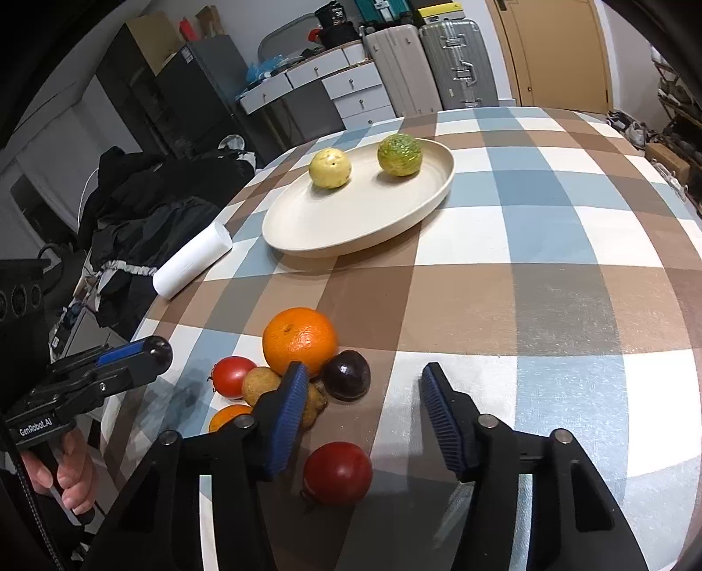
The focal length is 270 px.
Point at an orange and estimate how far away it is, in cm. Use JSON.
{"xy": [301, 334], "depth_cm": 14.6}
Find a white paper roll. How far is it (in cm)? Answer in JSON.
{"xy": [210, 244], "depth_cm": 30.9}
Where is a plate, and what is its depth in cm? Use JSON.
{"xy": [310, 221], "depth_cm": 28.2}
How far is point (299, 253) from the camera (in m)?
0.215
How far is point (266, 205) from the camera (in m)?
0.383
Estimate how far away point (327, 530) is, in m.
0.103
